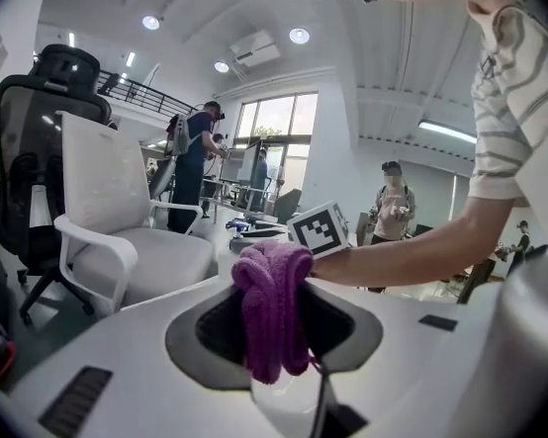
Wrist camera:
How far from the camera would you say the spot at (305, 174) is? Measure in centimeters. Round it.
About 417 cm from the camera.
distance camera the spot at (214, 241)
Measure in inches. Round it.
I'd say 71 in.
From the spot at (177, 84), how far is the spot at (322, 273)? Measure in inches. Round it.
I'd say 270 in.
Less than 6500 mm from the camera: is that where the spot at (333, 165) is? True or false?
True
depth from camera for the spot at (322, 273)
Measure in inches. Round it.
9 in, roughly.
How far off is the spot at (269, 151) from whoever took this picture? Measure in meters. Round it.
Around 4.94 m.
